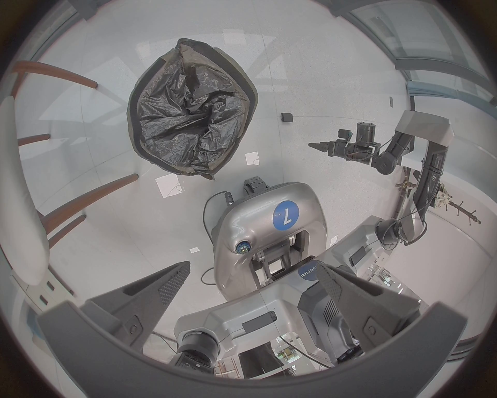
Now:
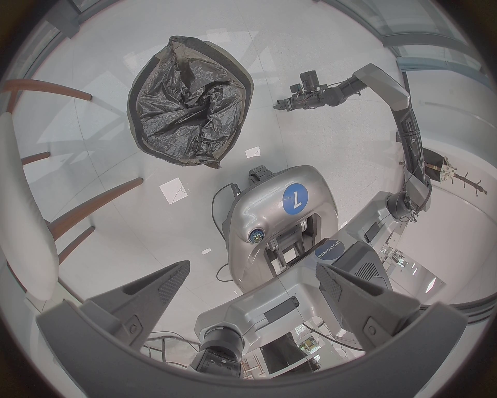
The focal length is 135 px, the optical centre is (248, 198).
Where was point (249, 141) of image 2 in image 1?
[248, 150]
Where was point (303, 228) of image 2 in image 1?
[291, 242]
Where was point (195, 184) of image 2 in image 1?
[189, 187]
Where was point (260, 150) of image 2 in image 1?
[259, 159]
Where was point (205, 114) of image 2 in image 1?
[206, 122]
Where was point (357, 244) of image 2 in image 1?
[342, 267]
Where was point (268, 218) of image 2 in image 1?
[256, 232]
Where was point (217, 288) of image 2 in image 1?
[200, 290]
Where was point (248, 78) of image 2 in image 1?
[253, 90]
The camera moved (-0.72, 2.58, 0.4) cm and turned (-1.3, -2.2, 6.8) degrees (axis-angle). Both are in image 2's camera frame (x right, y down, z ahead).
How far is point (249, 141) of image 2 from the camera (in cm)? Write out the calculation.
In image 1: (248, 150)
Lens distortion: small
With the camera's turn undone = (248, 150) rotated by (1.3, 2.2, -6.8) degrees = (247, 147)
Shift in y = 147 − 141 = 6 px, too small to triangulate
Estimated depth ≈ 52.1 cm
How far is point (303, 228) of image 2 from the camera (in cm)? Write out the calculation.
In image 1: (291, 242)
Lens distortion: small
With the camera's turn undone = (291, 242) rotated by (1.3, 2.2, -6.8) degrees = (301, 233)
Shift in y = 233 − 228 = 5 px, too small to triangulate
Estimated depth ≈ 53.5 cm
